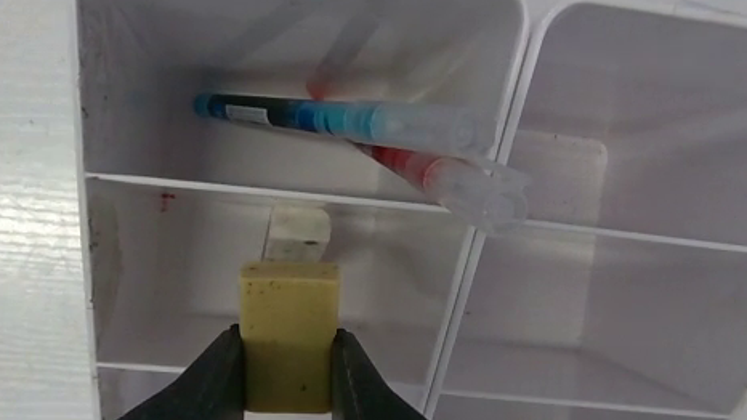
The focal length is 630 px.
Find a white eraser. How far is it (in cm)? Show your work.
Location: (298, 226)
Edges: (267, 231), (330, 238)
Apparent size = √((330 − 267)² + (238 − 231)²) = 63 px
True size ≈ 2.1 cm
Depth = focal length × true size / apparent size = 630 × 2.1 / 63 = 21.0 cm
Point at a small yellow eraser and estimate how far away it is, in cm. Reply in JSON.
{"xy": [290, 335], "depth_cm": 13.7}
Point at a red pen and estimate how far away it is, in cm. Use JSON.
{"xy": [459, 183], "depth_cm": 14.5}
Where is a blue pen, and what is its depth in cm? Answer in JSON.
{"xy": [331, 119], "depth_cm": 17.2}
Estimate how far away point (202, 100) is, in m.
0.243
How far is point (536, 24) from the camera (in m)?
0.132
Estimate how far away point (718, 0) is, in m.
0.272
